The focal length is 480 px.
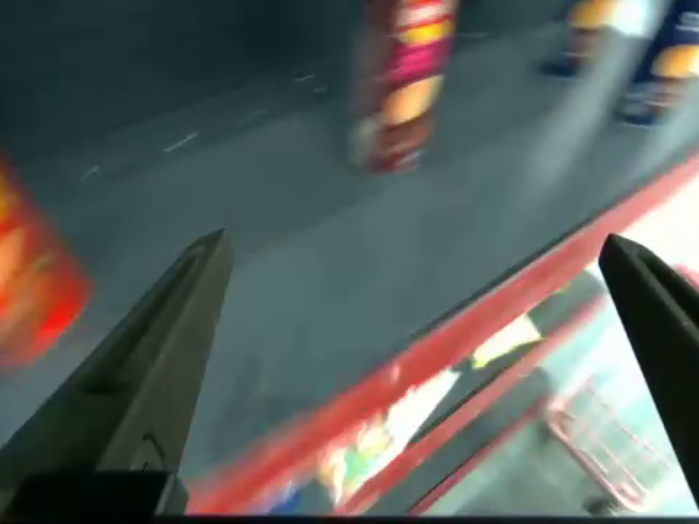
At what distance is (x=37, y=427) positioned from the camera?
0.248 ft

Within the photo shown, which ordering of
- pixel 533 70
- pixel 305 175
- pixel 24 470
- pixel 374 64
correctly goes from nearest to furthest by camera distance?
pixel 24 470 → pixel 374 64 → pixel 305 175 → pixel 533 70

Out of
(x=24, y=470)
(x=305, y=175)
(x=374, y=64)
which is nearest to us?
(x=24, y=470)

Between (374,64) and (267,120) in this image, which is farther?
(267,120)

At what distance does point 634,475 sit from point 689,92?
0.967 m

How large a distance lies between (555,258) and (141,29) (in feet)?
1.290

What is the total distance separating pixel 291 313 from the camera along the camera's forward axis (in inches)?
14.70

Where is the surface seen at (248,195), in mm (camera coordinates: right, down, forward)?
(-93, -61, 452)

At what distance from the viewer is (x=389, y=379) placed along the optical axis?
35.0 cm

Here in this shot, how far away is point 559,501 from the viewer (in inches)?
44.45

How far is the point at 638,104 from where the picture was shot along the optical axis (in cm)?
51.0

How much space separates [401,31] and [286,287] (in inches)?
8.48

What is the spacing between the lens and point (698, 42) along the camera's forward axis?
1.448 feet

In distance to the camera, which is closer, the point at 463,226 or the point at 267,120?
the point at 463,226

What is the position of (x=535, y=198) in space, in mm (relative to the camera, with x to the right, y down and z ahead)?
(180, -61, 447)

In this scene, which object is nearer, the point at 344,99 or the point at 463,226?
the point at 463,226

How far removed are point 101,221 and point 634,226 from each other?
0.510 metres

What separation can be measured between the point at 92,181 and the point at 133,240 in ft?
0.256

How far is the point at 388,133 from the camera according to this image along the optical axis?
16.91 inches

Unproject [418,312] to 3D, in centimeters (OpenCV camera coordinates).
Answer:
(5.5, 4.0, 37.2)

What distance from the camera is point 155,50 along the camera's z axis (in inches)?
15.97

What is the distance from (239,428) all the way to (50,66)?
302 mm

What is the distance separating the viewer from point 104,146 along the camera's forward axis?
0.433 m
